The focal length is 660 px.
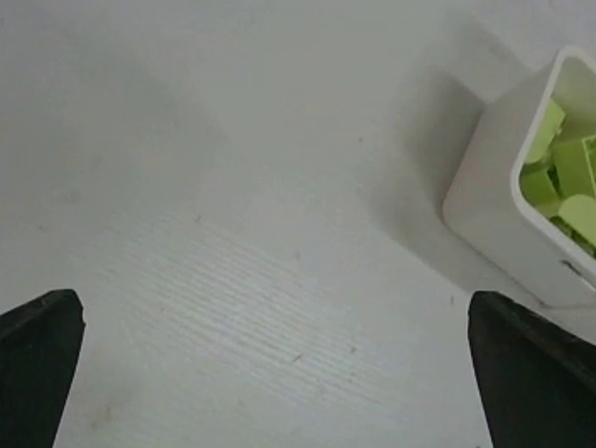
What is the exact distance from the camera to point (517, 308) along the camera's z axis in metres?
0.128

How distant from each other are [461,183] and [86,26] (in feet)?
0.611

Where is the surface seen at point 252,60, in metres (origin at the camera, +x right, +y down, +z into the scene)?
(-0.021, -0.075, 0.304)

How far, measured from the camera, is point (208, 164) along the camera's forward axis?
28.6 cm

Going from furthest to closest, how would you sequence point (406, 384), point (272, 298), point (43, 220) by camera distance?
point (406, 384) → point (272, 298) → point (43, 220)

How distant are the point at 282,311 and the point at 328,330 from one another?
24 mm

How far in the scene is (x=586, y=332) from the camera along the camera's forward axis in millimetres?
351

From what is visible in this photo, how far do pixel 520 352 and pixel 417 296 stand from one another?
206 mm

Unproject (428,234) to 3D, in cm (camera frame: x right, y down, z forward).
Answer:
(6.6, 0.5, 33.3)

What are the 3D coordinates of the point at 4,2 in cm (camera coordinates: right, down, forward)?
(-11.5, -8.6, 25.9)

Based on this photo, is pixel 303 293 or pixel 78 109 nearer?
pixel 78 109

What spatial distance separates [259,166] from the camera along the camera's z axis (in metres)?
0.297

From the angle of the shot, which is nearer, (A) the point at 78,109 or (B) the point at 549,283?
(A) the point at 78,109

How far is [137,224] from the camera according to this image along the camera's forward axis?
0.878ft

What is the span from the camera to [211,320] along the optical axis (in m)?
0.275

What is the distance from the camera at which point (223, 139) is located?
0.291 m

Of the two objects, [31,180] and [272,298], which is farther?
[272,298]

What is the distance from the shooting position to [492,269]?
0.348m

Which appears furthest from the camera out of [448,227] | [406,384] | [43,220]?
[448,227]

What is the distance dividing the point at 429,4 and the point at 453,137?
7.5 cm

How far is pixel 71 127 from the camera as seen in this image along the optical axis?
26.2cm

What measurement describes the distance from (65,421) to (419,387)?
0.528ft

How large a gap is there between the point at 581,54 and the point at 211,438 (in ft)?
0.802
